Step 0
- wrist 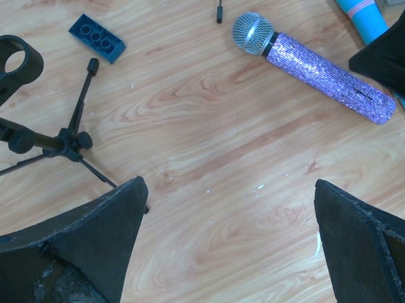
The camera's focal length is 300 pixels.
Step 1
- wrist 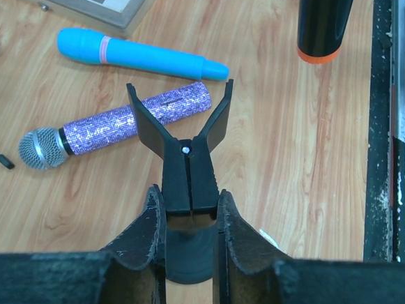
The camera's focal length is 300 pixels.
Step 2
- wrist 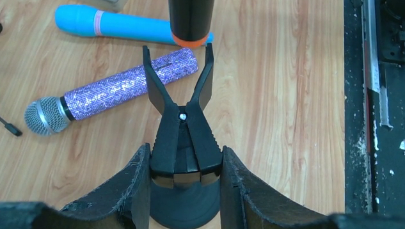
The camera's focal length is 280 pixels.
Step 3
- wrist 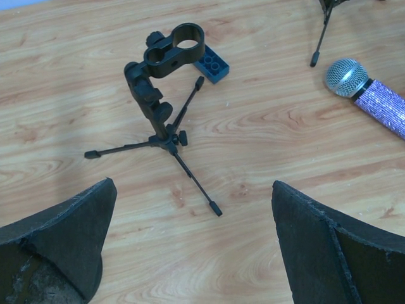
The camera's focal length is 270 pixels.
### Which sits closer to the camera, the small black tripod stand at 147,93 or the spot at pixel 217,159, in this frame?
the small black tripod stand at 147,93

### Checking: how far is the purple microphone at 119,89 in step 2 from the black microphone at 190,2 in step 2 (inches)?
about 8.3 inches

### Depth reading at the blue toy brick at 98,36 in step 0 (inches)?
about 16.0 inches

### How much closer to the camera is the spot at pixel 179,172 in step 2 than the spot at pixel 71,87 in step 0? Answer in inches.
11.4 inches

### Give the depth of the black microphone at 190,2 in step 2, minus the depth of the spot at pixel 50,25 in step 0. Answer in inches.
-9.3 inches

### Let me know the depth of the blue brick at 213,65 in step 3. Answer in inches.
about 16.9 inches

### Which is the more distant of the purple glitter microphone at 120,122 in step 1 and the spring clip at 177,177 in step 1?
the purple glitter microphone

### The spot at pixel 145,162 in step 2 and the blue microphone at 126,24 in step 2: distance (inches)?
about 13.3 inches

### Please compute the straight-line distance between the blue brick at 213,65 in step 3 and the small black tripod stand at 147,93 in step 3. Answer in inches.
about 9.2 inches

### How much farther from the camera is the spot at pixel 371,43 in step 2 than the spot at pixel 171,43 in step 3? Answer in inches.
8.2 inches

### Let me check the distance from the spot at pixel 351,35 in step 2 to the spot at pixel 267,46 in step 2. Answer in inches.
about 5.6 inches

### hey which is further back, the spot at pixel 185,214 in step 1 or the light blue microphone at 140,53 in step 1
the light blue microphone at 140,53 in step 1

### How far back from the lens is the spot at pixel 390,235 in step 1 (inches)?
about 14.6 inches

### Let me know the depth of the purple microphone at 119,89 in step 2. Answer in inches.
about 14.4 inches

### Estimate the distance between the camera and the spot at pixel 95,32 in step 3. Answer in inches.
about 19.0 inches

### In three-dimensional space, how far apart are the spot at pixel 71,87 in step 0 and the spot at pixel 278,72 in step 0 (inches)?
about 11.1 inches

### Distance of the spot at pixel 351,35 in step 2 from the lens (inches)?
about 18.0 inches

